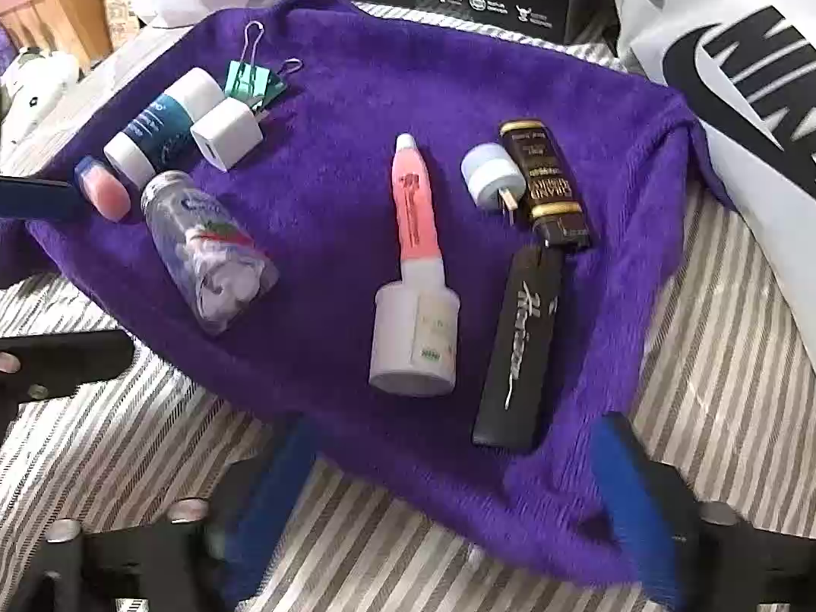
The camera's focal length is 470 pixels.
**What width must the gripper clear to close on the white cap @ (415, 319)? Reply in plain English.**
Around 2.7 cm, I'd say.

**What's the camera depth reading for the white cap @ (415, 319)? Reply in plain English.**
That's 15.1 cm.

